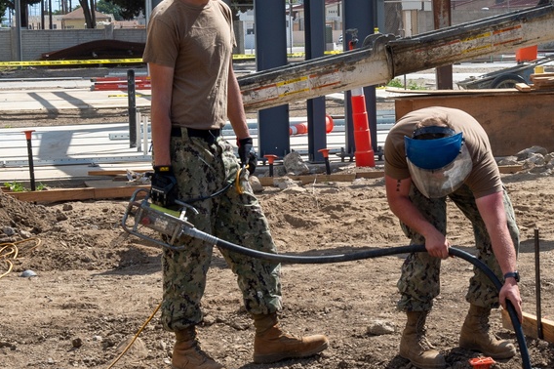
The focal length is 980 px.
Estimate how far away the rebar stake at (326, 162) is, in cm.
981.6
